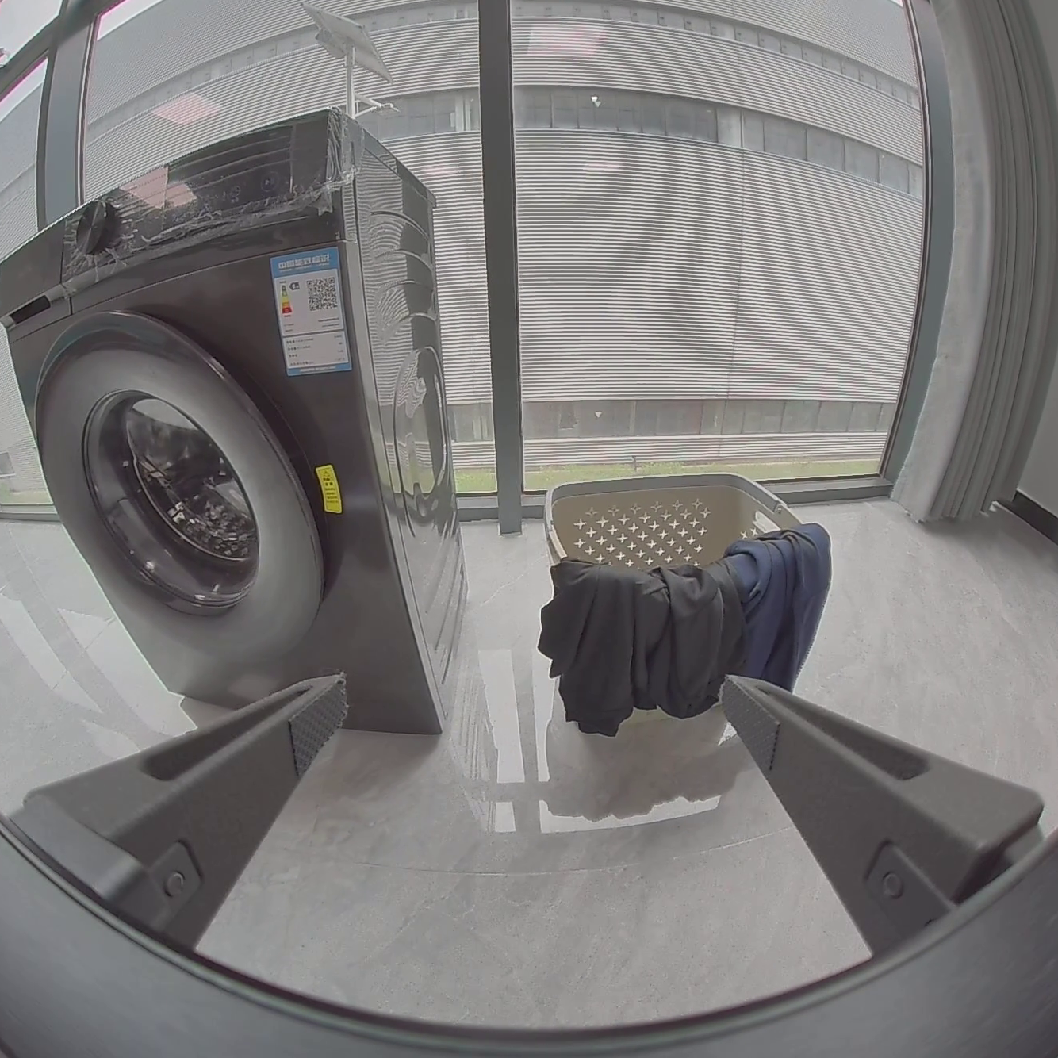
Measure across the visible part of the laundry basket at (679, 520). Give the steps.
Actual size ~ 40.9 cm
Edges: (545, 531), (790, 511)
Size in pixels = sqrt((790 - 545)**2 + (531 - 511)**2) = 246 px
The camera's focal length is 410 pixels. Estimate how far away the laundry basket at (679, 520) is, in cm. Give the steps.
Distance from the camera = focal length * actual size / size in pixels = 410 * 40.9 / 246 = 68.2 cm
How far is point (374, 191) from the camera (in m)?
0.349
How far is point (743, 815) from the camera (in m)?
0.452
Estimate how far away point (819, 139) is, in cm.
84.6
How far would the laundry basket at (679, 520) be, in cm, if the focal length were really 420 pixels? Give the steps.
Distance from the camera = focal length * actual size / size in pixels = 420 * 40.9 / 246 = 69.8 cm
